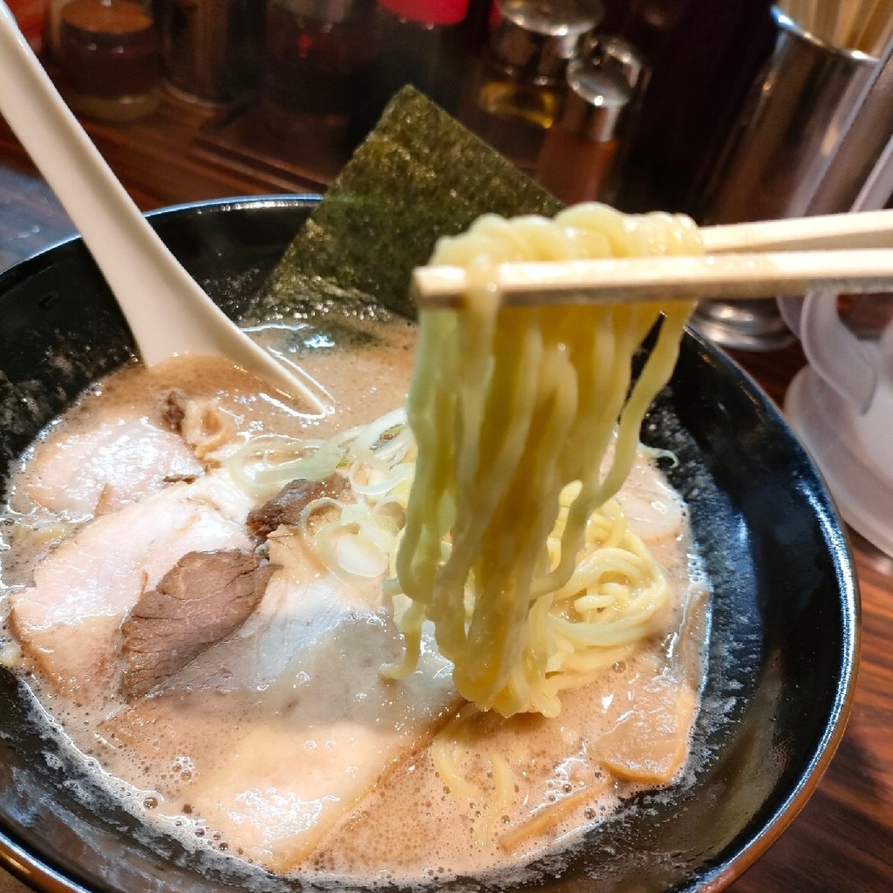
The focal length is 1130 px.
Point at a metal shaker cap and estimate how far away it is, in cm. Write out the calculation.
Location: (594, 102)
Endpoints: (585, 60), (598, 142)
Size in pixels = sqrt((598 - 585)^2 + (142 - 60)^2) = 83 px
Real size: about 3.0 cm
Depth = focal length * real size / size in pixels = 1130 * 3.0 / 83 = 40.8 cm
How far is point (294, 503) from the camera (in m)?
0.302
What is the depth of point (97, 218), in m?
0.326
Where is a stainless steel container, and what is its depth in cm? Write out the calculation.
Location: (780, 160)
Endpoints: (724, 344), (818, 42)
Size in pixels = sqrt((818 - 724)^2 + (344 - 42)^2) = 316 px
Real size: about 10.8 cm
Depth = focal length * real size / size in pixels = 1130 * 10.8 / 316 = 38.6 cm
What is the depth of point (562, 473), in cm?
24.6
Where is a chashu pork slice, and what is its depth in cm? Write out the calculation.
Location: (285, 718)
Endpoints: (153, 812), (426, 635)
Size in pixels = sqrt((426 - 153)^2 + (812 - 635)^2) = 325 px
Real size: about 7.8 cm
Depth = focal length * real size / size in pixels = 1130 * 7.8 / 325 = 27.1 cm
